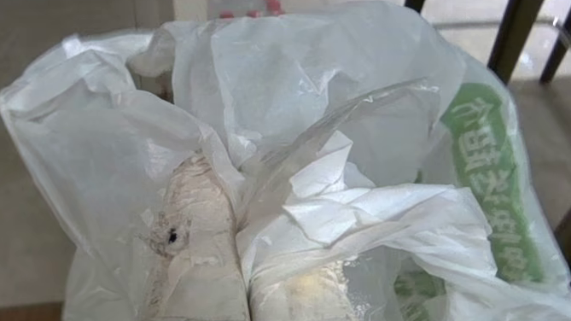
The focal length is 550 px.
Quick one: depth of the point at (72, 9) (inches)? About 68.6 inches
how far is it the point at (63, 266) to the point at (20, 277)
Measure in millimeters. About 81 millimeters
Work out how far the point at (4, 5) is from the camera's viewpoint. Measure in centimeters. About 175.2 centimeters
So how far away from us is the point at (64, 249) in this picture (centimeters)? About 99.1 centimeters
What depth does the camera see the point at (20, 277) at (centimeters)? About 93.5 centimeters
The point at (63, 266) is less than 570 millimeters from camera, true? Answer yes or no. No
